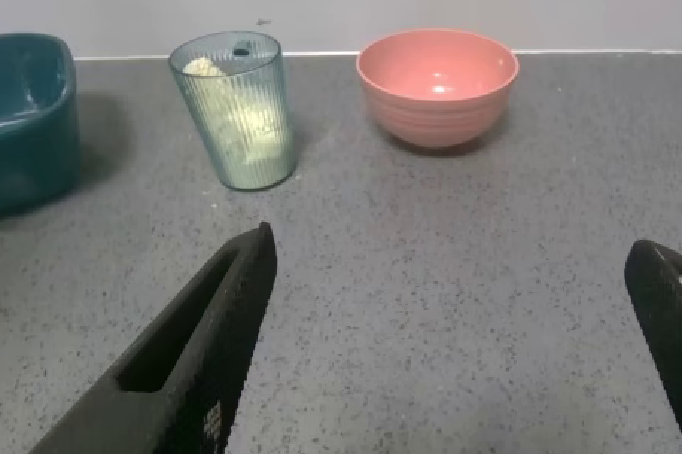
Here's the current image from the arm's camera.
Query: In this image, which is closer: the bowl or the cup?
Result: the cup
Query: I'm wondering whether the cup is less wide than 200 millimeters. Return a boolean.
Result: true
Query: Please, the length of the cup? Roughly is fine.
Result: 135 millimeters
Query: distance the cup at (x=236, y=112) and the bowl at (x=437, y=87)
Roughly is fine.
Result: 225 millimeters
